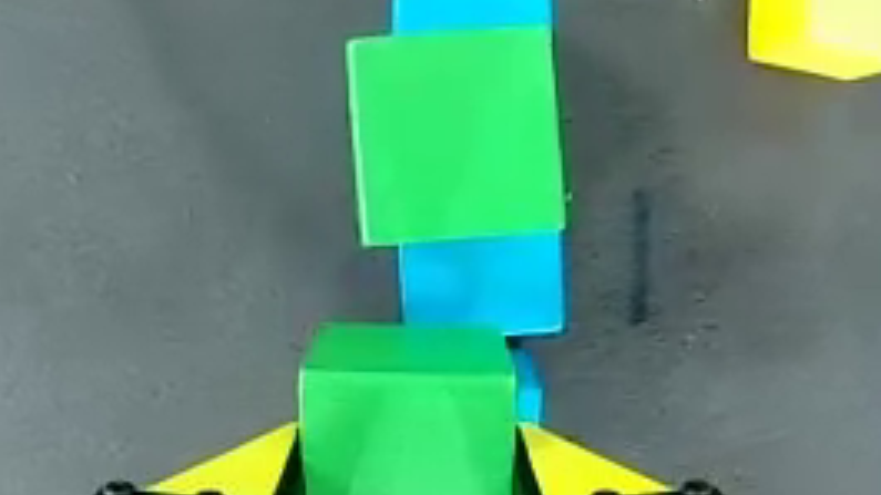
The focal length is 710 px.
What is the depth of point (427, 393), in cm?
9.9
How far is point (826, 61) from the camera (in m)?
0.140
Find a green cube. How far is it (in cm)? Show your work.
Location: (453, 111)
Opposite edges: (352, 143), (557, 127)
Size in pixels = √((557 − 352)² + (143 − 127)²) = 206 px
True size ≈ 2.9 cm
Depth = focal length × true size ÷ size in pixels = 710 × 2.9 ÷ 206 = 10.0 cm
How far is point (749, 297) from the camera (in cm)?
15.7
